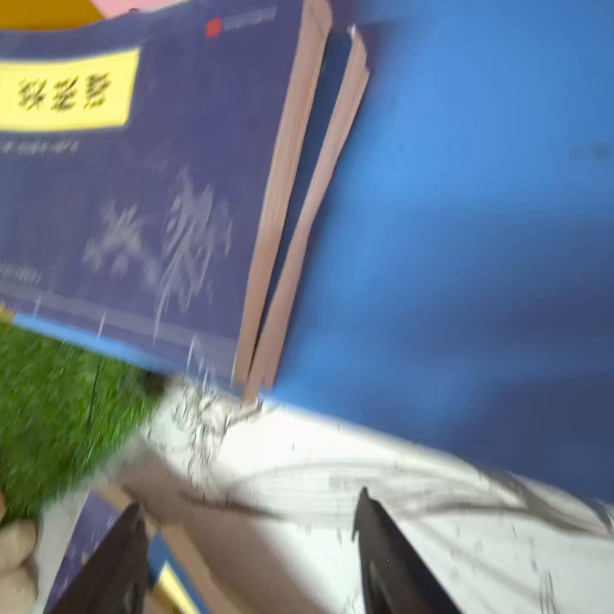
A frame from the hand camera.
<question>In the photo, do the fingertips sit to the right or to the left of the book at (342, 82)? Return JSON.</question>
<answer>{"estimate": "left"}</answer>
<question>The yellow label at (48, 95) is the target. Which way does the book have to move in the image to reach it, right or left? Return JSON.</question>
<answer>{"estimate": "left"}</answer>
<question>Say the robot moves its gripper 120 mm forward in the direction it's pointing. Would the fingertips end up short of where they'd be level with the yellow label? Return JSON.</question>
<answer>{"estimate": true}</answer>
